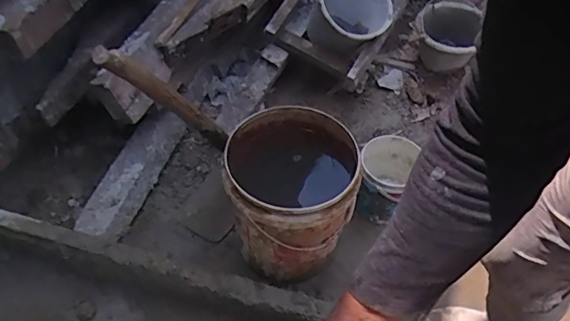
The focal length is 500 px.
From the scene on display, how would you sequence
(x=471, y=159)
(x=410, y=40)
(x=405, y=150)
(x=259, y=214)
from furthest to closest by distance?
(x=410, y=40), (x=405, y=150), (x=259, y=214), (x=471, y=159)

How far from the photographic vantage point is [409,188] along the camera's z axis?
19.24 inches

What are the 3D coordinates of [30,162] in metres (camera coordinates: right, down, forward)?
(-0.747, 0.006, 1.475)

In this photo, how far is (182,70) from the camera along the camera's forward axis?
60.68 inches

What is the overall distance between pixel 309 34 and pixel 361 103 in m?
0.322

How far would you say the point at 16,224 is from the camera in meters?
1.241

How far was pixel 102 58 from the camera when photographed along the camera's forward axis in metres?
0.833

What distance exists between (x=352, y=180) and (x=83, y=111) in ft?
2.994

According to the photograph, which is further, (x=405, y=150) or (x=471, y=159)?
(x=405, y=150)

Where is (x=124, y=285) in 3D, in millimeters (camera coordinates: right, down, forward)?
(-387, 301, 1210)

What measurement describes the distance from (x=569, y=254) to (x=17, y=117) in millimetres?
1385

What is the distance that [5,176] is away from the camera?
1.401 m

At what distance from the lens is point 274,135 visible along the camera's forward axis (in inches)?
48.34

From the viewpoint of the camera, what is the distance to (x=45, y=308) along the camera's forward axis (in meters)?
1.240

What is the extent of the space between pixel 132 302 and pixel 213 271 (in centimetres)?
22.2

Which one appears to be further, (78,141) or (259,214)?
(78,141)

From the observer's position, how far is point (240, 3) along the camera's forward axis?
160.0 cm

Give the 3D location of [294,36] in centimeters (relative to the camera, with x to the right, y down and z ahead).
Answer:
(3.3, -41.4, 168.5)

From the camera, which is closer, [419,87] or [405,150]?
[405,150]

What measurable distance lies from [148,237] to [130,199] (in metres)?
0.116

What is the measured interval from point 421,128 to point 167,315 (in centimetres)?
97.5

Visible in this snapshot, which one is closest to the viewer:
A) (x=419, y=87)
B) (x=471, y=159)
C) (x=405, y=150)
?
(x=471, y=159)

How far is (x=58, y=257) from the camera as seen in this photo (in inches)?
49.16
